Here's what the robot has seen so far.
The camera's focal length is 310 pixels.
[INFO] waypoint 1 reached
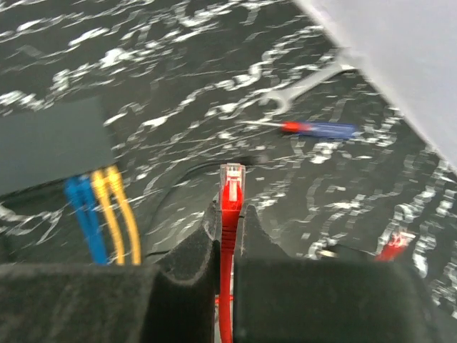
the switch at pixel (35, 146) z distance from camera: 39 cm
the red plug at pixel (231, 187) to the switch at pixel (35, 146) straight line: 34 cm
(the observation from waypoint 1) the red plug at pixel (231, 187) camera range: 14 cm
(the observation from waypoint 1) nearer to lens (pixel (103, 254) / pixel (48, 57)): pixel (103, 254)
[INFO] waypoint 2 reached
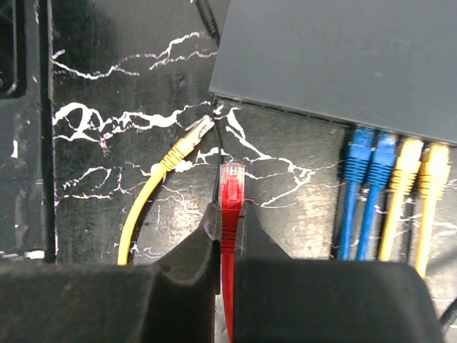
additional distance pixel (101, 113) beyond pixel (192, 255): 14 cm
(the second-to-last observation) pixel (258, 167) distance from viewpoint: 45 cm
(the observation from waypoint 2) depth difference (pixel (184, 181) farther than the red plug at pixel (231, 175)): 6 cm
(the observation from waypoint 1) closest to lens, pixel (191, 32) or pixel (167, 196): pixel (167, 196)
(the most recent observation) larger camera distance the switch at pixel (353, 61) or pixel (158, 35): pixel (158, 35)
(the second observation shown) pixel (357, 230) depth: 20 cm
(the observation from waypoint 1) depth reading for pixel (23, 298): 3 cm
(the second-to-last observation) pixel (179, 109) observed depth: 46 cm
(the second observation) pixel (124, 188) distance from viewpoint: 22 cm
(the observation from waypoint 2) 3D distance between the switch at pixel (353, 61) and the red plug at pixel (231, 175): 11 cm
